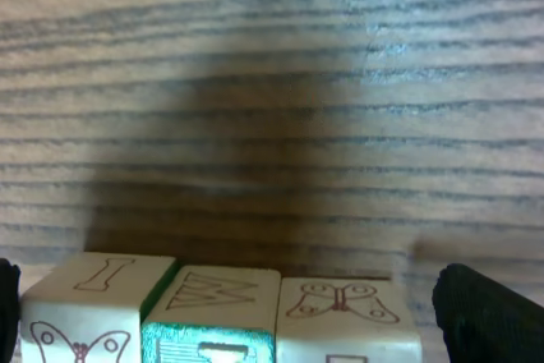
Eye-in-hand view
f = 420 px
Question: Suppose the butterfly block @ (342, 317) is pushed on its left side, camera view. Does it slide toward the white cube @ (210, 324)? Return JSON.
Answer: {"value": "no"}

Question: If something were placed exactly halfway between the butterfly block @ (342, 317) and the white cube @ (210, 324), would it appear to the left of the butterfly block @ (342, 317)? Return JSON.
Answer: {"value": "yes"}

